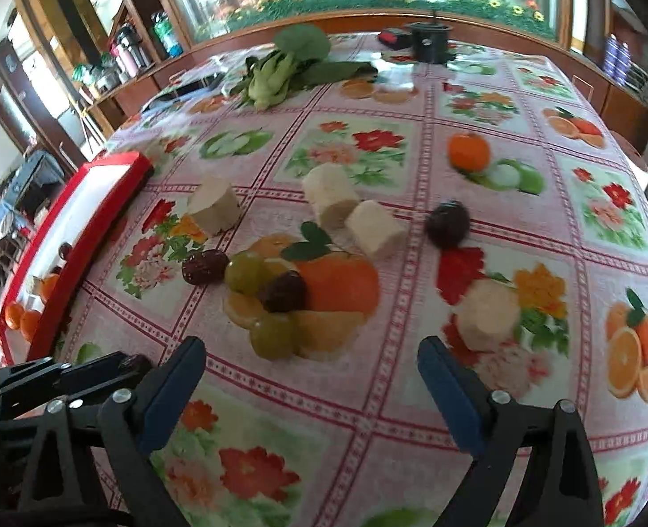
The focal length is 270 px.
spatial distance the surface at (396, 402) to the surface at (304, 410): 1.7 inches
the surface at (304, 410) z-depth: 4.6 inches
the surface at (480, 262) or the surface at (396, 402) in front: The surface at (396, 402)
